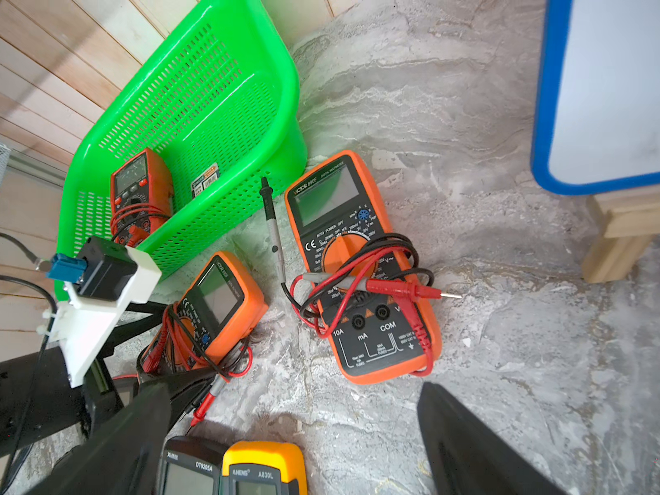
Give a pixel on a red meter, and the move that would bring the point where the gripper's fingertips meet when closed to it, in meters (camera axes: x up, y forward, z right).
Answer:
(141, 188), offset (0.124, 0.252, -0.246)

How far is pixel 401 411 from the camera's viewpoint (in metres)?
0.22

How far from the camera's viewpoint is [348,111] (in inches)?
12.36

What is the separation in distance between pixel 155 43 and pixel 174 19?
5.2cm

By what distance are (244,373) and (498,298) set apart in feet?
0.76

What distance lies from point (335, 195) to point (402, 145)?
88 mm

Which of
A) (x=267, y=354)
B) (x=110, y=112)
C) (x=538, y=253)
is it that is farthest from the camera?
(x=110, y=112)

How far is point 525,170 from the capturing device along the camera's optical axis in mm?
233

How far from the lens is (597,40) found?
10.7cm

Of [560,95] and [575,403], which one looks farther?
[575,403]

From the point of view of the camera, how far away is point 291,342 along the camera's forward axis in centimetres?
27.3

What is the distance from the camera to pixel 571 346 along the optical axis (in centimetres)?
19.7

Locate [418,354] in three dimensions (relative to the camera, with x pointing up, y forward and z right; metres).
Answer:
(-0.066, 0.193, 0.057)

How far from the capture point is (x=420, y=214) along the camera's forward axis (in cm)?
25.4

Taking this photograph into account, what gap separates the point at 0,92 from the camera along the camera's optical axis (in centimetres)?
39.9

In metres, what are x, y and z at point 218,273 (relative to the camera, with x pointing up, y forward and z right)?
(-0.025, 0.272, -0.116)

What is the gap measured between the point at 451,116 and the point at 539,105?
0.16m

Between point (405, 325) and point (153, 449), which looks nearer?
point (153, 449)
